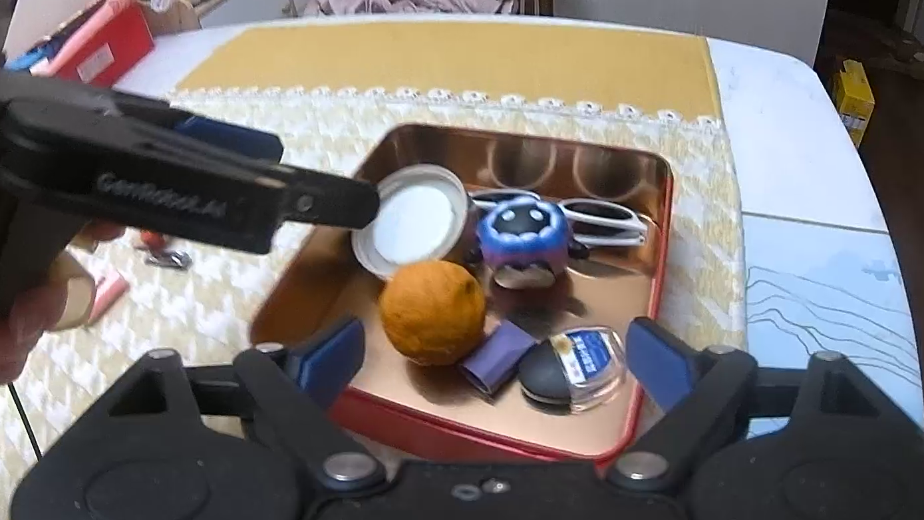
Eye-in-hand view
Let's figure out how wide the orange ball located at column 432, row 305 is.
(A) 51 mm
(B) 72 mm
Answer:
A
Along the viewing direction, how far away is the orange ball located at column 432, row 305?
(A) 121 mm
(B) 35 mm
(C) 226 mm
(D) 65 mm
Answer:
C
